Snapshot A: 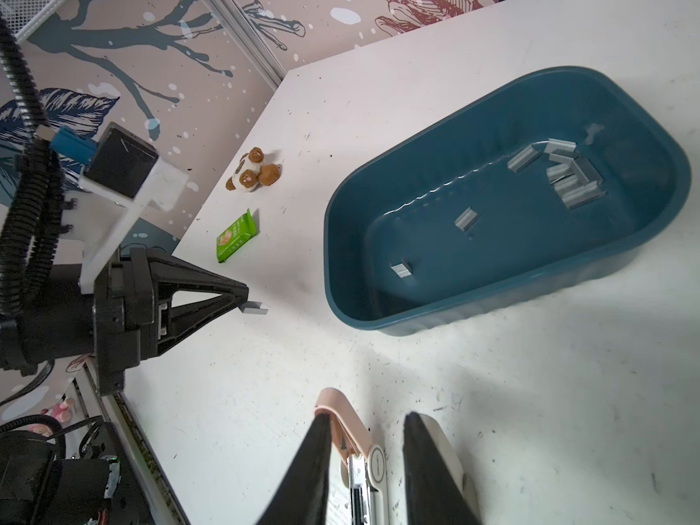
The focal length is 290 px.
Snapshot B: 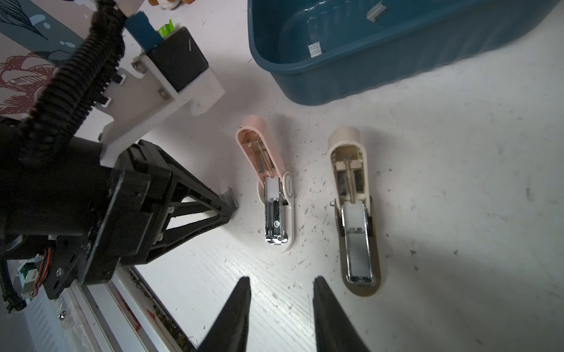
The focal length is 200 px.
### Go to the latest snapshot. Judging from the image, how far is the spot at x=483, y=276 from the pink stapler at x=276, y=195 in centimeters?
About 14.7 cm.

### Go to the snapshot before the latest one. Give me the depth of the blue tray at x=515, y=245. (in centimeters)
Roughly 24.3 cm from the viewpoint.

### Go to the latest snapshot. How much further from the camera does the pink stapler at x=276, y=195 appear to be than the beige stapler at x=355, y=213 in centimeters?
2.8 cm more distance.

